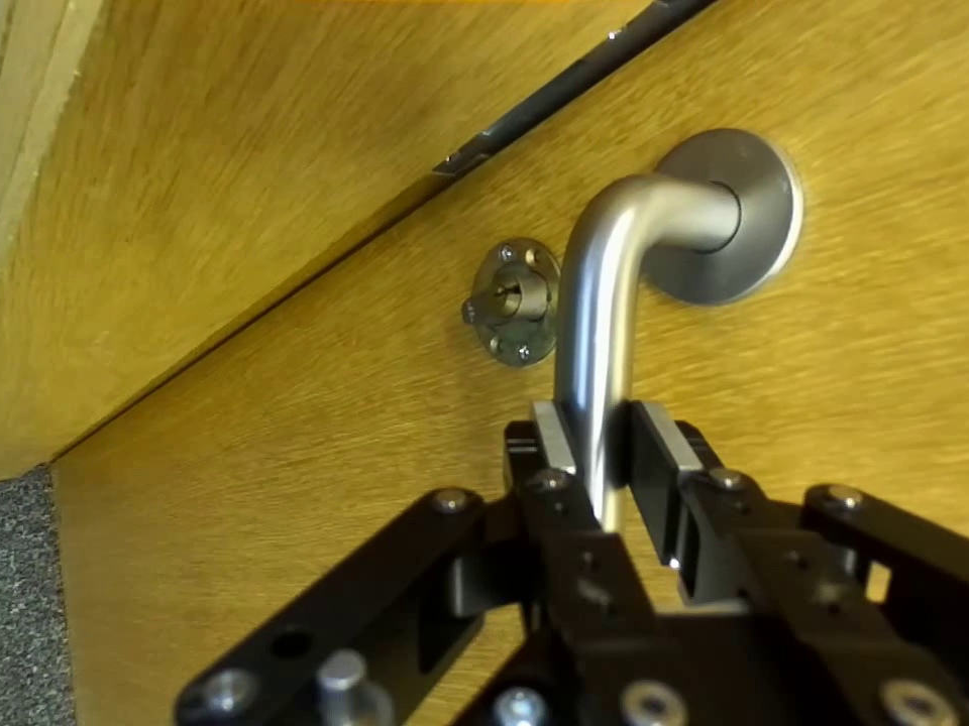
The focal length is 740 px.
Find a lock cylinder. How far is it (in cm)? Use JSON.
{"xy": [517, 303], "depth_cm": 24.8}
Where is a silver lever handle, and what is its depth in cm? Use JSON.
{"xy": [600, 303], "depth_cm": 16.3}
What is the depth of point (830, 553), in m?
0.10
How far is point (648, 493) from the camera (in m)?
0.15
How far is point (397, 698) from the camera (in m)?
0.10
